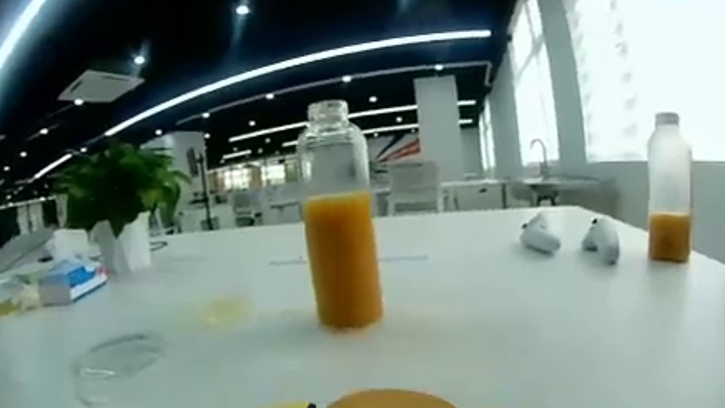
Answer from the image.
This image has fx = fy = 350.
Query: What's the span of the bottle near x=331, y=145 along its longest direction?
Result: 206 millimeters.
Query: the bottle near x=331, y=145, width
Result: 62 millimeters.
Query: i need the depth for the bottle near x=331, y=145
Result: 294 millimeters.
